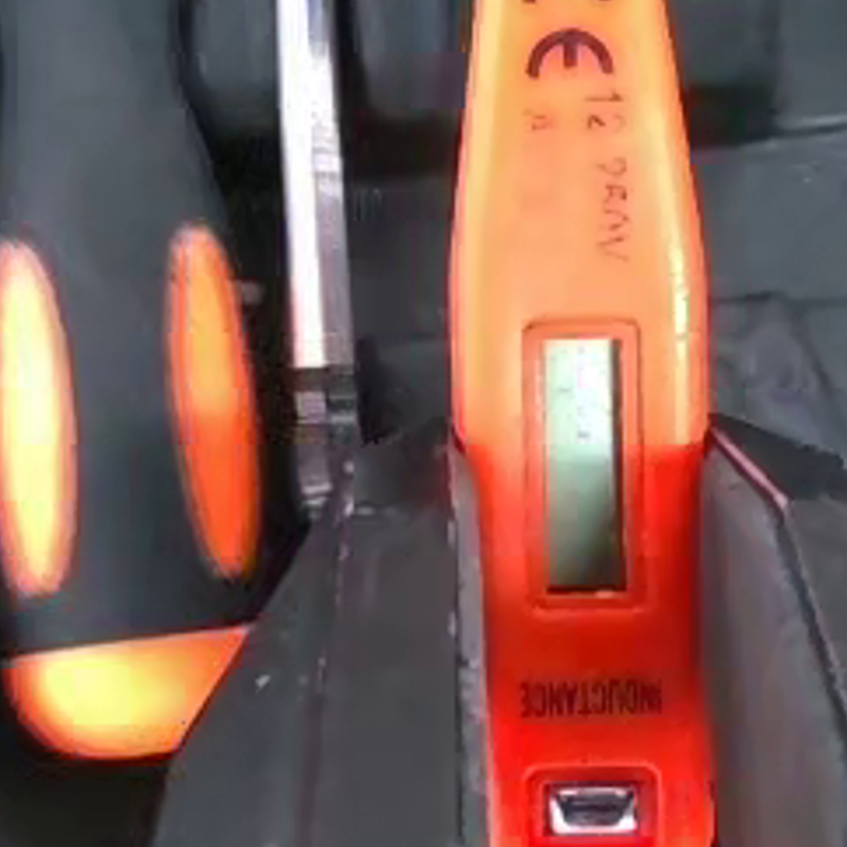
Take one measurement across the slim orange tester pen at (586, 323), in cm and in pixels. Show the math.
Physical size ≈ 1.7 cm
Endpoints: (449, 325), (708, 322)
Size in the image = √((708 - 449)² + (325 - 322)²) = 259 px
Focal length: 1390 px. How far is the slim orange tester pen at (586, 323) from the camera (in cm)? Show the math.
Distance = focal length · physical size / size in the image = 1390 · 1.7 / 259 = 9.1 cm
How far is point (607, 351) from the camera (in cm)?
9.0
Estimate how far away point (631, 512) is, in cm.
9.1
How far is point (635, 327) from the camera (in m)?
0.090
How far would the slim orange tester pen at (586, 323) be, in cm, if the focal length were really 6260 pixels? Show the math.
Distance = focal length · physical size / size in the image = 6260 · 1.7 / 259 = 41.1 cm
